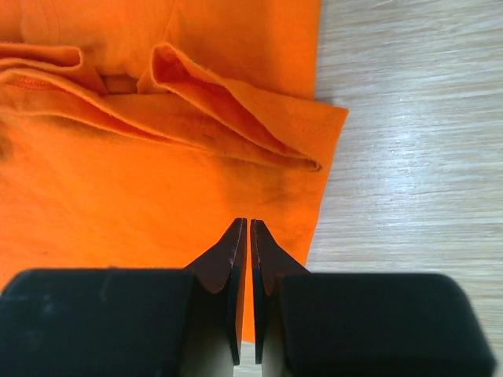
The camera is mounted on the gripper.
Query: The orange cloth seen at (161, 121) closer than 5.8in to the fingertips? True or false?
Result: true
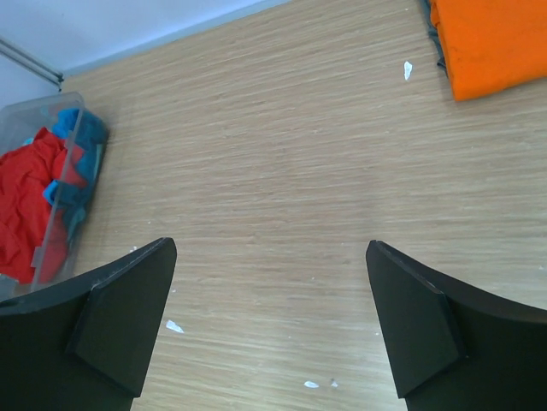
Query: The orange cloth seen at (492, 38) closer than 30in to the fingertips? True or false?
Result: true
